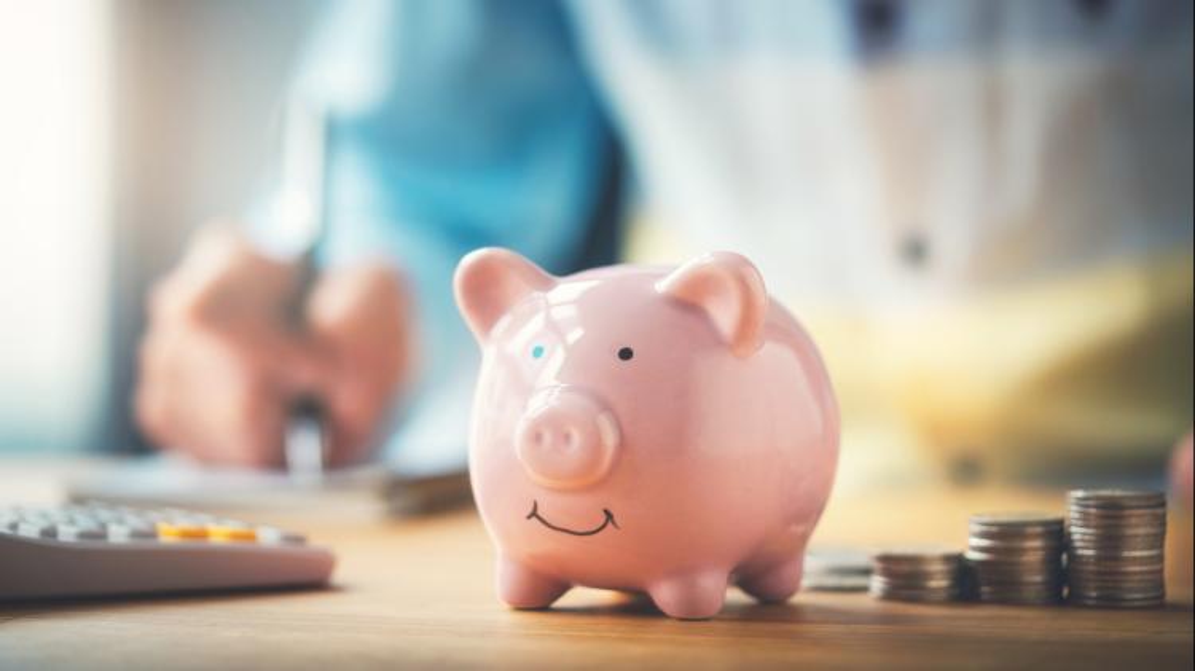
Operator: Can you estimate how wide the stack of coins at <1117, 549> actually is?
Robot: 2.3 cm
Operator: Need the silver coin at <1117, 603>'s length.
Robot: 2.4 cm
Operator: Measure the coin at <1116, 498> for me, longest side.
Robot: 2.4 cm
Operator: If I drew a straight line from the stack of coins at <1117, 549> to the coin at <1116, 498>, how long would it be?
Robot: 1.4 cm
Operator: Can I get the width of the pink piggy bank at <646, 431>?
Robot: 9.7 cm
